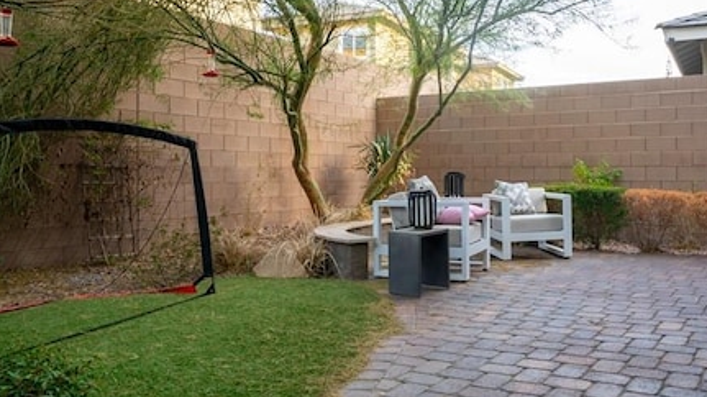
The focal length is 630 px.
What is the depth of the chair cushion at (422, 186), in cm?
591.4
